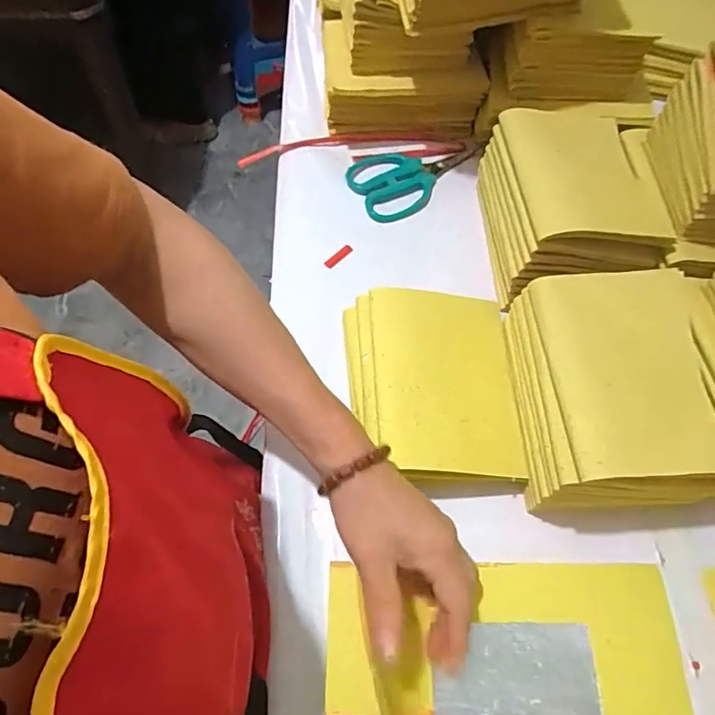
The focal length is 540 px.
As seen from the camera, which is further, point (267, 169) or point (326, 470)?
point (267, 169)

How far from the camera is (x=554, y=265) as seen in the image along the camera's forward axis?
17.27 inches

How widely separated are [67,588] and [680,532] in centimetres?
41.8

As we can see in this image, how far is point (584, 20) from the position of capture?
0.491 m

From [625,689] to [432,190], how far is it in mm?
465

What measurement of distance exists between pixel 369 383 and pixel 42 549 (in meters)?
0.280

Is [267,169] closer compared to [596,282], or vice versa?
[596,282]

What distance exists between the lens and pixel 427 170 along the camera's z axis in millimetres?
578

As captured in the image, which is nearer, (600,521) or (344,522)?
(344,522)

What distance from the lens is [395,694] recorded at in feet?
1.089

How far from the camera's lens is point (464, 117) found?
1.927ft

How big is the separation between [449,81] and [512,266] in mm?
229

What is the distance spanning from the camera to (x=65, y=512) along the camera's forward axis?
0.546ft

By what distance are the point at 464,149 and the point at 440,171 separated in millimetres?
41

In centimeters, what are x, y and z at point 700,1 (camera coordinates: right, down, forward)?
(41.0, -42.6, 64.0)

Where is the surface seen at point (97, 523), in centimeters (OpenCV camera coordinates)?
(-7.6, 4.8, 15.7)

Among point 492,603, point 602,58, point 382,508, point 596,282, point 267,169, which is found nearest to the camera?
point 382,508

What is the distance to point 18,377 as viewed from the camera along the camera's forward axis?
6.46 inches

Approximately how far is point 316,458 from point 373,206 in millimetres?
319

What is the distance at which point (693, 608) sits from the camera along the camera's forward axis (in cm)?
38.5

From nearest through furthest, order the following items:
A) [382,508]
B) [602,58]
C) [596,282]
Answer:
[382,508], [596,282], [602,58]

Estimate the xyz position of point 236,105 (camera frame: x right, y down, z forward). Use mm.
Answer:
(-444, -922, 1963)

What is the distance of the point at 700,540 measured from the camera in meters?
0.405
